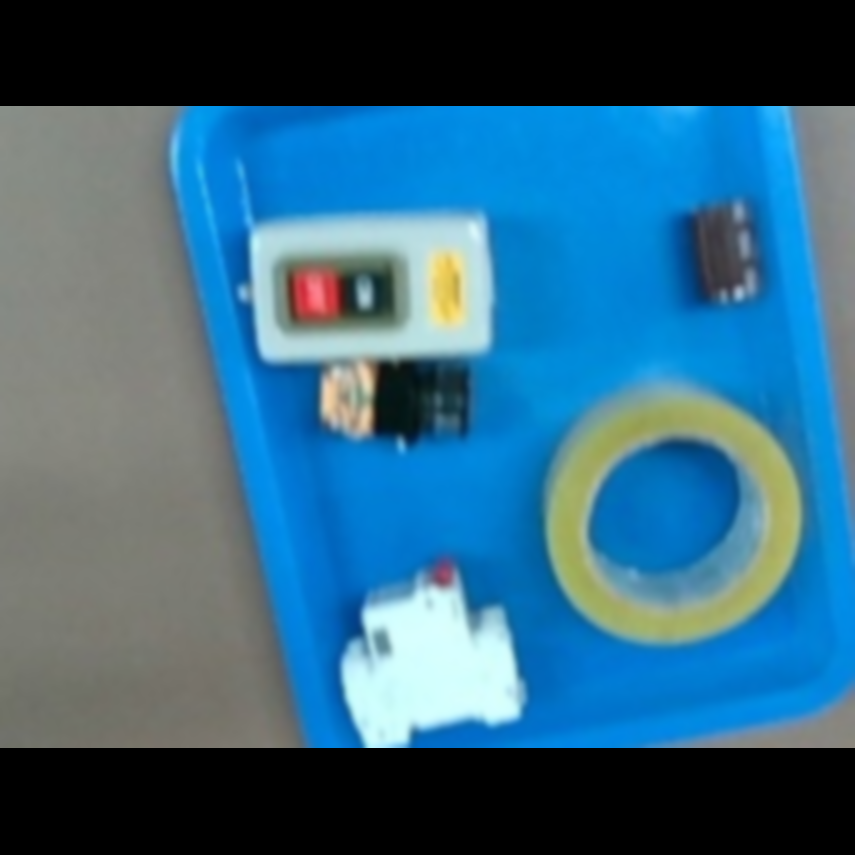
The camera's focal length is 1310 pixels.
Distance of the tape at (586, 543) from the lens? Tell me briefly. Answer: About 22.6 in.
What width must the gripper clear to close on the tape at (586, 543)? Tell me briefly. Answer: Roughly 4.4 in.
